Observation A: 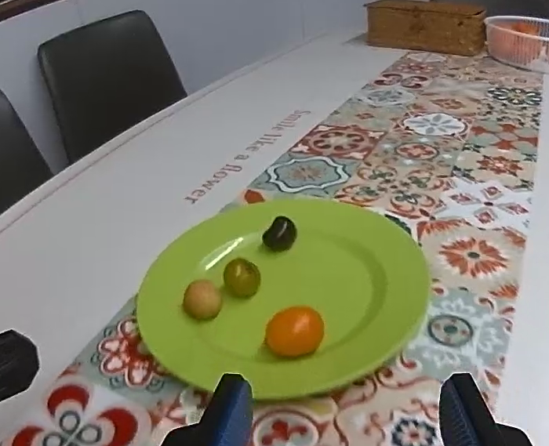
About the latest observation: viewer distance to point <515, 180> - 479 millimeters
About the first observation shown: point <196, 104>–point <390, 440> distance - 667 millimeters
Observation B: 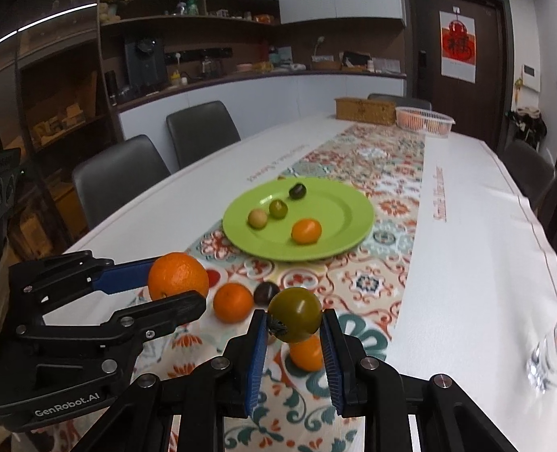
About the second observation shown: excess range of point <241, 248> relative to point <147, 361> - 100 millimeters
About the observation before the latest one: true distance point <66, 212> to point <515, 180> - 518 millimeters
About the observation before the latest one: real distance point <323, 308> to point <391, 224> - 100 millimeters
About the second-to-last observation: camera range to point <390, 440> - 253 millimeters
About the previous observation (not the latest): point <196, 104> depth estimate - 800 millimeters
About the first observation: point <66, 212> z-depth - 547 millimeters
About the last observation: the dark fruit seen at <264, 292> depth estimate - 239 millimeters
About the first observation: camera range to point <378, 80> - 811 millimeters
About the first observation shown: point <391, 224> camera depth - 397 millimeters
